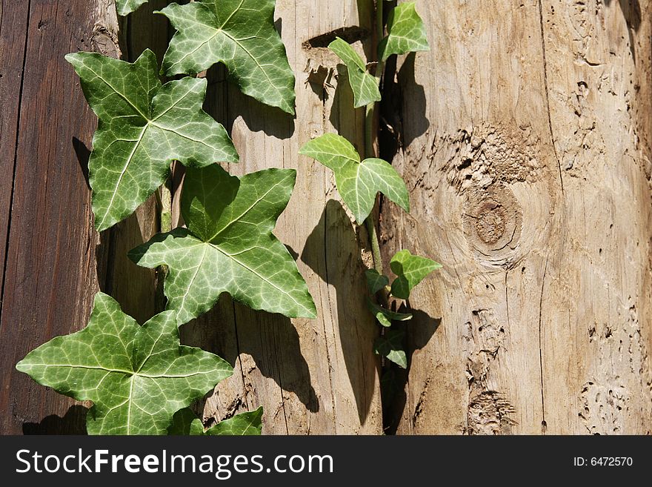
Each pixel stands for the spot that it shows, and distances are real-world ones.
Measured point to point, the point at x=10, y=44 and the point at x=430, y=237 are 13.7 cm apart.
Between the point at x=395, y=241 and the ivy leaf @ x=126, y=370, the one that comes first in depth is the ivy leaf @ x=126, y=370.
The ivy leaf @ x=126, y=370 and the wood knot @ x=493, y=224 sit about 11.7 cm from each other.
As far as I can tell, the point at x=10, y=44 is 25.5 cm from the camera.
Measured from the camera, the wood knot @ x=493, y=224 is 27.4 cm away.
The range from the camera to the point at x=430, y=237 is 28.2 cm.
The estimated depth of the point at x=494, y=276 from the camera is 27.4 cm.
